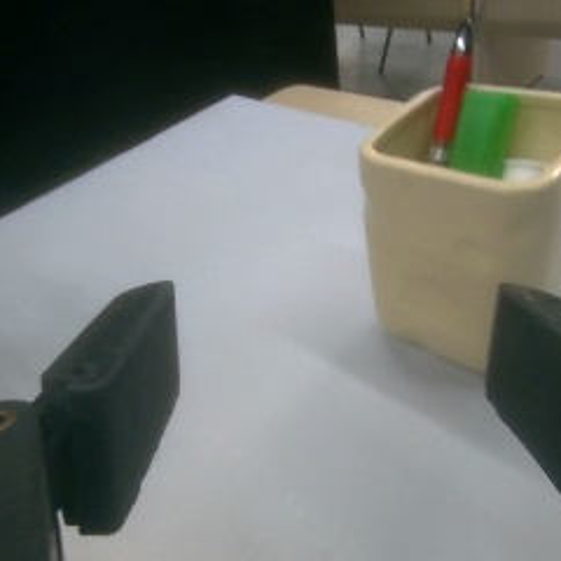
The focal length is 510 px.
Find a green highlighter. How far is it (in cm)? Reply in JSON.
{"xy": [489, 111], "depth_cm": 22.9}
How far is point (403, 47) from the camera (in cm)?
245.9
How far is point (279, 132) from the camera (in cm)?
51.0
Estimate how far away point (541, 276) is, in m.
0.207
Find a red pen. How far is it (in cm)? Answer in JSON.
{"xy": [461, 61], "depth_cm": 23.6}
